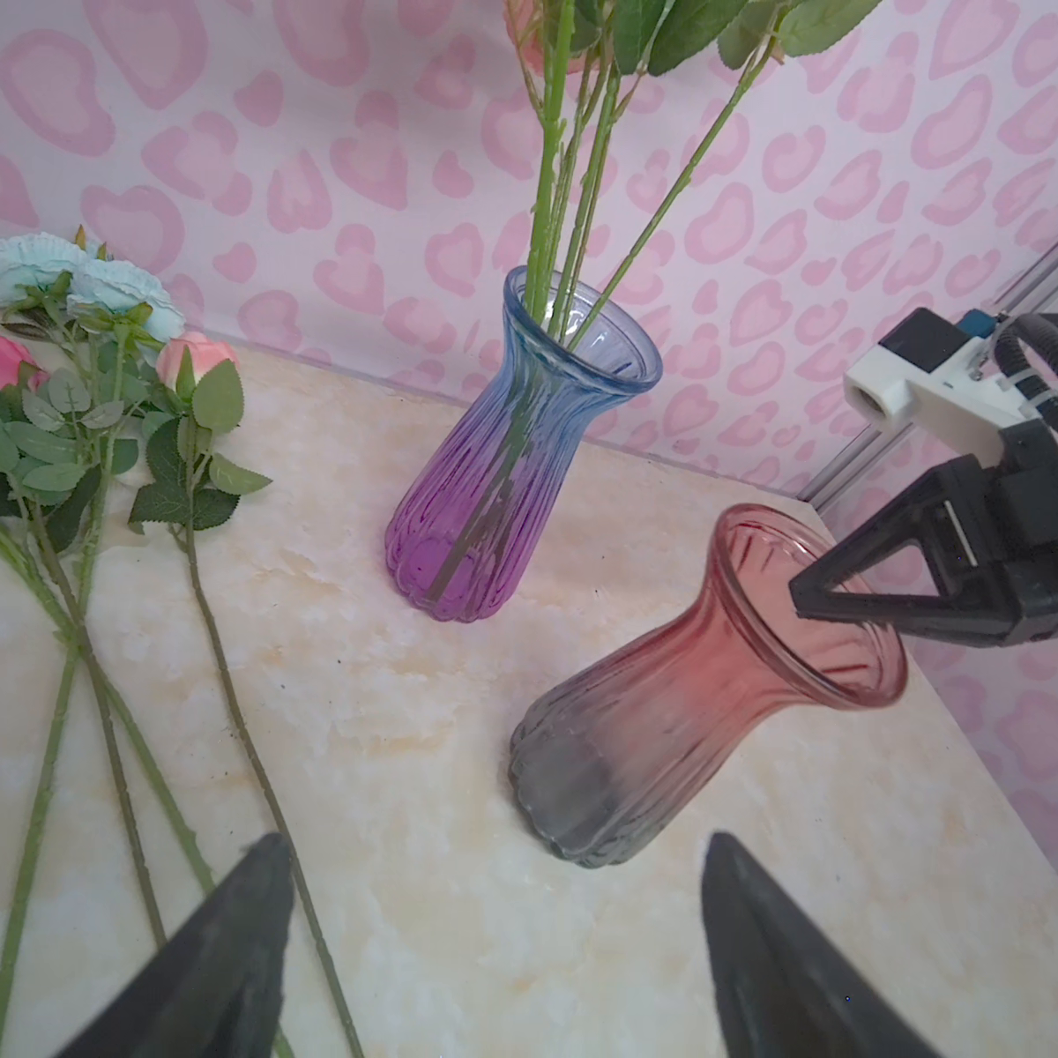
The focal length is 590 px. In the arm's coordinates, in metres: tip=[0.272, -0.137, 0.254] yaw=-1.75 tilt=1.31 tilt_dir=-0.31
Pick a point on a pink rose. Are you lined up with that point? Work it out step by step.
Pink rose: at (212, 350)
Spot straight below the gripper: below the picture
Error right in the picture ≈ -0.137 m
Error up in the picture ≈ 0.381 m
Picture right, in the arm's axes = (cos(yaw), sin(yaw)) = (cos(-1.75), sin(-1.75)) = (-0.178, -0.984)
Picture up, in the arm's axes = (-sin(yaw), cos(yaw)) = (0.984, -0.178)
Move = error right · picture right + error up · picture up = -0.137 · (-0.178, -0.984) + 0.381 · (0.984, -0.178) = (0.399, 0.067) m
Target = tip + move = (0.272, -0.137) + (0.399, 0.067) = (0.671, -0.070) m
Distance to move = √(0.399² + 0.067²) = 0.405 m
Lined up (within 0.02 m)? 0.405 ≥ 0.02, so no
